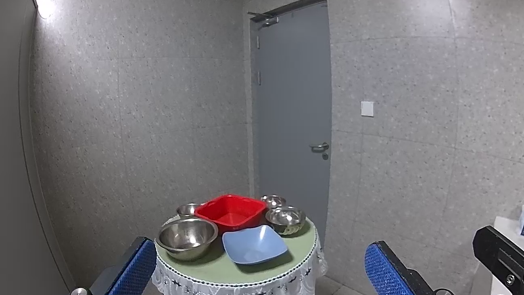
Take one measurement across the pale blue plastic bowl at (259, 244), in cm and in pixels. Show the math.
Actual size ≈ 19.0 cm
Edge pixels: (225, 250), (283, 240)
Size in the image = √((283 - 225)² + (250 - 240)²) = 59 px
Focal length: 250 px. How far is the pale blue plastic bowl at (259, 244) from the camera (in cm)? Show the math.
Distance = focal length × actual size / size in the image = 250 × 19.0 / 59 = 80.5 cm
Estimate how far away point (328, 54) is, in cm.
160.8
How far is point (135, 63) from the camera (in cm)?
151.8
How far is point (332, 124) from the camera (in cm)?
167.3
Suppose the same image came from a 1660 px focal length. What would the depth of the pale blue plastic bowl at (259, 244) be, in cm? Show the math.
Distance = focal length × actual size / size in the image = 1660 × 19.0 / 59 = 534.6 cm
